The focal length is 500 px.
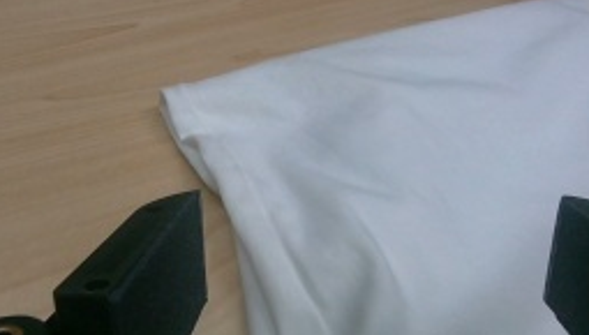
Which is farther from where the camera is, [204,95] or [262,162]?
[204,95]

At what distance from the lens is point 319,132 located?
20.9 cm

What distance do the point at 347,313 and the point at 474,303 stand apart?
1.67 inches

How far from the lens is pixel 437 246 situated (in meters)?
0.170

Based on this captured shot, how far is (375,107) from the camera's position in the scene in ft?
0.703

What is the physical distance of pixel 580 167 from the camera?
0.210 meters

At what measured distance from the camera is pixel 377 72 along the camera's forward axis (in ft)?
0.776

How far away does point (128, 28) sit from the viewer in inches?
11.12

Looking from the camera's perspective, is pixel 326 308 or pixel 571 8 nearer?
pixel 326 308

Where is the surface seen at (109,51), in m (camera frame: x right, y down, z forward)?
(-0.094, -0.059, 0.264)

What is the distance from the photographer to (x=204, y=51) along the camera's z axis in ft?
0.883

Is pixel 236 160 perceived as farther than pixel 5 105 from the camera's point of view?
No

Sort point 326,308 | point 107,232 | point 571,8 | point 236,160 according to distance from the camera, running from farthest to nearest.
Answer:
point 571,8 > point 236,160 > point 107,232 > point 326,308

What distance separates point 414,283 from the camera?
0.159m

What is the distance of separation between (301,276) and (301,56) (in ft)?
0.408

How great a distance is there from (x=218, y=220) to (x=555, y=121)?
15.8 cm

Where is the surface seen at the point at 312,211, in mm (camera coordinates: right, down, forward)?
(7, 16, 182)

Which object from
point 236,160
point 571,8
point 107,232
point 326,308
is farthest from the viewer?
point 571,8

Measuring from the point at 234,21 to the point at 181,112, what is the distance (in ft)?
0.326

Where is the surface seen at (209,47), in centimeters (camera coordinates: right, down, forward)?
(-4.5, -6.4, 27.3)

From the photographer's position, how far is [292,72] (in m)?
0.236

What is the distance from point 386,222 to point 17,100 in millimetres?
171

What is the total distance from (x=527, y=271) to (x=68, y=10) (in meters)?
0.273
